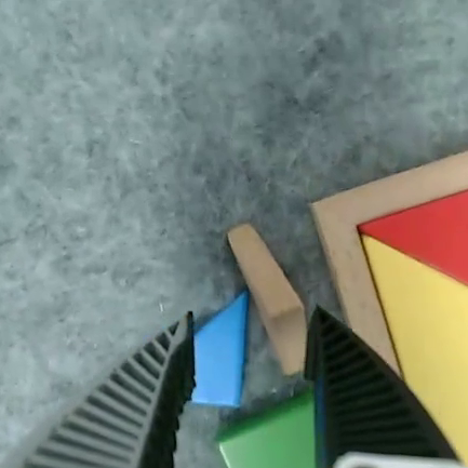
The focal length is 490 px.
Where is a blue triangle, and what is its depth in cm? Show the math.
Pixel: (222, 352)
Endpoints: (215, 405), (222, 309)
Size in the image = sqrt((222 - 215)**2 + (405 - 309)**2) = 96 px
True size ~ 2.7 cm
Depth = focal length * true size / size in the image = 490 * 2.7 / 96 = 13.8 cm
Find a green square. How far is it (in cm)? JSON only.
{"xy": [277, 460], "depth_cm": 13.8}
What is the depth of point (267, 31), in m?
0.131
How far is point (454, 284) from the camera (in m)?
0.128
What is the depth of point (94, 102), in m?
0.134
